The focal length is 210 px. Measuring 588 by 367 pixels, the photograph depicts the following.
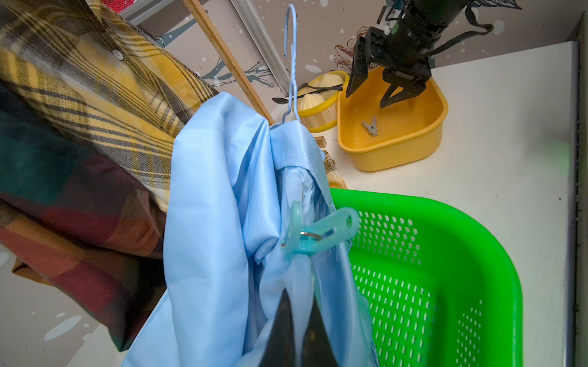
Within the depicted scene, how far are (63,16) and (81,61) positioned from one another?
0.047 m

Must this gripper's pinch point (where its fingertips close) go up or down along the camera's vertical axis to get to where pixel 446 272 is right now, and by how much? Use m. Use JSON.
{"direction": "down", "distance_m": 0.034}

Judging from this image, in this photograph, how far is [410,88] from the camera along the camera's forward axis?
0.312 m

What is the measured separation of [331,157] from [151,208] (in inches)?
13.17

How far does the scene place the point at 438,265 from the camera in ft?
0.674

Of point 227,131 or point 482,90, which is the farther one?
point 482,90

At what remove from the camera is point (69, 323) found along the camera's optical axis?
0.508 metres

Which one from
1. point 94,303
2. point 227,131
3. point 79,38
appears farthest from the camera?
point 79,38

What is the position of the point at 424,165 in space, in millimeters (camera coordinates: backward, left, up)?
(-324, -206, 20)

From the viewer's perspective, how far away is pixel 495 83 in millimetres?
353

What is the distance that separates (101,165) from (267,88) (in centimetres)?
73.5

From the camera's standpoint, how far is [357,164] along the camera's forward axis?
0.361m

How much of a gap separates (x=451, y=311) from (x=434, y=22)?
0.292 m

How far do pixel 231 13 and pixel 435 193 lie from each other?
2.597ft

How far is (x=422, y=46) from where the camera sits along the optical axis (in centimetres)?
26.3

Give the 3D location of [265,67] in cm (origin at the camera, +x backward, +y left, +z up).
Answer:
(-81.3, 10.6, 41.3)

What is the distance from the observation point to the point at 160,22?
0.562 meters

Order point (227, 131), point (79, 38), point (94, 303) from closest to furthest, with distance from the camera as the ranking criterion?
point (227, 131), point (94, 303), point (79, 38)

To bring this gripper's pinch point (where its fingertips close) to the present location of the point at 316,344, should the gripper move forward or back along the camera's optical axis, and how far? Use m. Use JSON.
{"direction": "back", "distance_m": 0.037}

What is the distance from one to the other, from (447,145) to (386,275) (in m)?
0.220

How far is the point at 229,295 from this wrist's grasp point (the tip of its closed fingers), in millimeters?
31

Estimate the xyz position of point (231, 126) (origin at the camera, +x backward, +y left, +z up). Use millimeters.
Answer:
(-129, 38, 31)

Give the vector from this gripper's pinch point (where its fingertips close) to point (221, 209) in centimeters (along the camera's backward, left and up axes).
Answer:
(-1.1, 3.7, 3.6)

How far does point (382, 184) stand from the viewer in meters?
0.342

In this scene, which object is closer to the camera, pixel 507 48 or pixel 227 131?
pixel 227 131

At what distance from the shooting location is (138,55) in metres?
0.336

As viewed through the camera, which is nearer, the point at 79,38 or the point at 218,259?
the point at 218,259
